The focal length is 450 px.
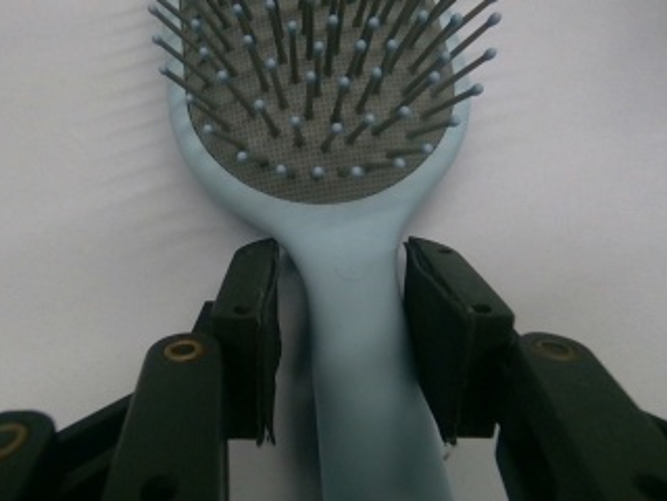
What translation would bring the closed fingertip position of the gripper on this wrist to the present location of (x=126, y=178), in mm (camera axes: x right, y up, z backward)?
(-55, 26, -1)

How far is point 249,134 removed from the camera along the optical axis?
0.087 m

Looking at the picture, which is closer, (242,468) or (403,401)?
(403,401)

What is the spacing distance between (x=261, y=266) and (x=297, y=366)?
1.18 inches

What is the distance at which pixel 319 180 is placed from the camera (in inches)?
3.43

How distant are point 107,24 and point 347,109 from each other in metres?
0.085

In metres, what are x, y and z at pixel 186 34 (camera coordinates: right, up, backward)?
(-0.030, 0.044, -0.089)

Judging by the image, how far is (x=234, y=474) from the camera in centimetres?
10.2

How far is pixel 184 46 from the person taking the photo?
0.294ft

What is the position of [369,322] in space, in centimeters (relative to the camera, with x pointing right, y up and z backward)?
(0.7, -1.3, -8.5)

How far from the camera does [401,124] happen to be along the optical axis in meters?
0.089

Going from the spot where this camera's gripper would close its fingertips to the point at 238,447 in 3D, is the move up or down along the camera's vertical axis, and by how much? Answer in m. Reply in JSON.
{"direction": "down", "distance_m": 0.038}

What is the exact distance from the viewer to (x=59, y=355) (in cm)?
10.5

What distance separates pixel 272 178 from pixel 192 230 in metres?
0.037

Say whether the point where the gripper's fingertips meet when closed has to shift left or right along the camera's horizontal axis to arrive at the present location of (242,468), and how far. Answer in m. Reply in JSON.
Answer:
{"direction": "left", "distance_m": 0.021}

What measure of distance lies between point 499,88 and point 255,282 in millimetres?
93

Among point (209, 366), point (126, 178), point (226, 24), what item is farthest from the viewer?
point (126, 178)

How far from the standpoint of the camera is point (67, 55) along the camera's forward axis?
12.1cm

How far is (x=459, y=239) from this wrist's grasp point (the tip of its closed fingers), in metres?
0.034

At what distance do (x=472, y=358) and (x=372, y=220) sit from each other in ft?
0.102

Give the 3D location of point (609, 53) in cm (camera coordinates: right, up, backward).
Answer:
(7.7, 5.5, -13.3)

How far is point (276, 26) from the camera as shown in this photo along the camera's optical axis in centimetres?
8.2

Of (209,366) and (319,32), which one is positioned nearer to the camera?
(209,366)

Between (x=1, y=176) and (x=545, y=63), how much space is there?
0.497ft

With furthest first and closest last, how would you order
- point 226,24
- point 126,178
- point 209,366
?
point 126,178, point 226,24, point 209,366

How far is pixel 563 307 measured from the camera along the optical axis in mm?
116

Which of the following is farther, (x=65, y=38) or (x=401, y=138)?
(x=65, y=38)
